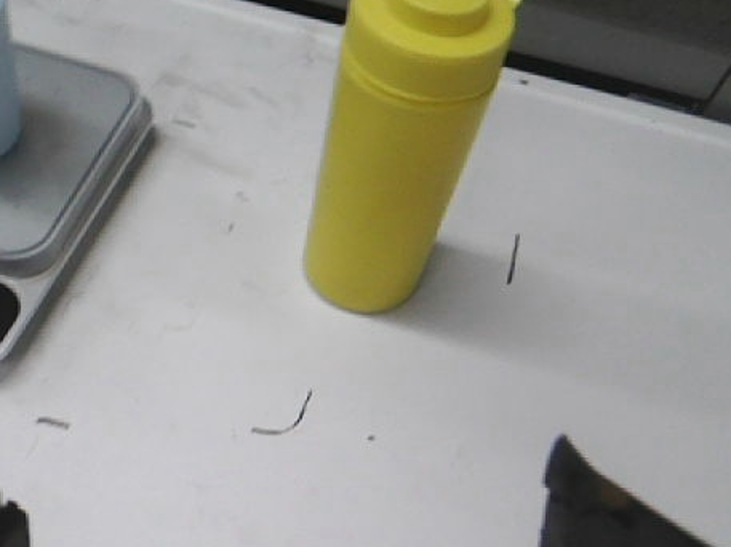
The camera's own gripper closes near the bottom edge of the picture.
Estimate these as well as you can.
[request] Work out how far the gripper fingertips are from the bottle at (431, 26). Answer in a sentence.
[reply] That's about 214 millimetres.
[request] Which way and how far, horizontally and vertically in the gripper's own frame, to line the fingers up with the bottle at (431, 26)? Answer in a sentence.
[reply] Move 54 millimetres to the right and 68 millimetres up.
